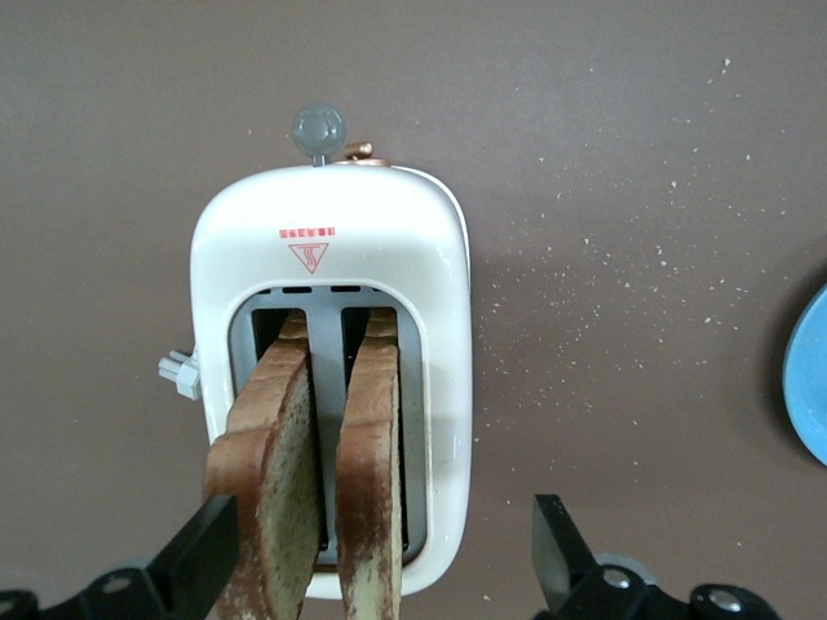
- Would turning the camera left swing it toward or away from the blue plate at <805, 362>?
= away from
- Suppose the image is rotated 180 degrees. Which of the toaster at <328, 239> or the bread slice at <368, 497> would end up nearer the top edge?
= the bread slice
